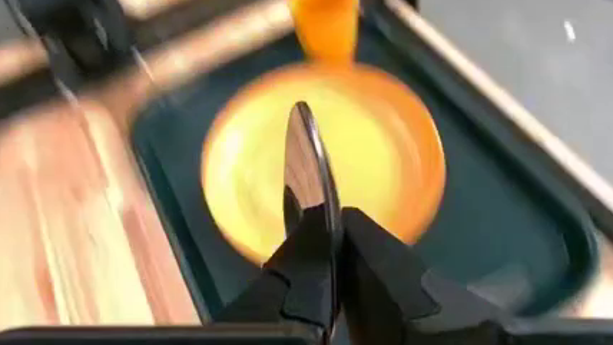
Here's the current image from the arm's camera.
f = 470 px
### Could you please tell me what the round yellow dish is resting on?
The round yellow dish is resting on a dark tray.

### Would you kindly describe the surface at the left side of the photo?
It is a light brown surface that looks like wooden planks.

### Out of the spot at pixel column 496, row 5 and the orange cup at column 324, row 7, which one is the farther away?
the spot at pixel column 496, row 5

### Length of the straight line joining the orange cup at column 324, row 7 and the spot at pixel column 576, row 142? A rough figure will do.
48 inches

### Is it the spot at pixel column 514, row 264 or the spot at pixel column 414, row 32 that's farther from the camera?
the spot at pixel column 414, row 32

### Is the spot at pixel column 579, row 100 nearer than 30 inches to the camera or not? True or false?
false

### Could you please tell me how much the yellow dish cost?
I'm sorry, but I can't tell the price of the dish from this photo.

